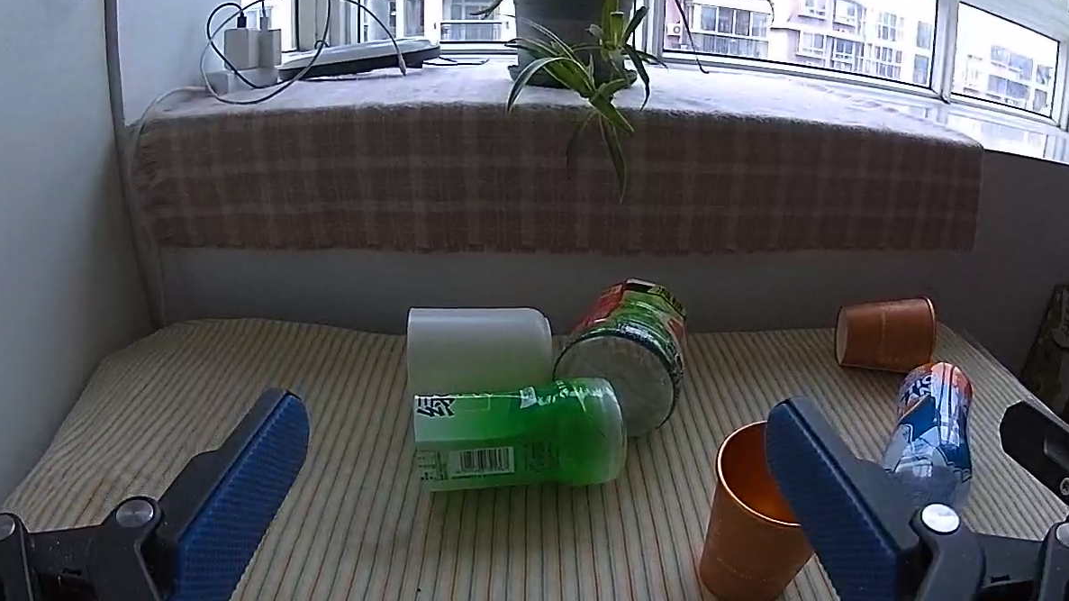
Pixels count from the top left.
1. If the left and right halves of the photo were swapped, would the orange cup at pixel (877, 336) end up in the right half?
no
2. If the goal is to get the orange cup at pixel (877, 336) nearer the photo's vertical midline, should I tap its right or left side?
right
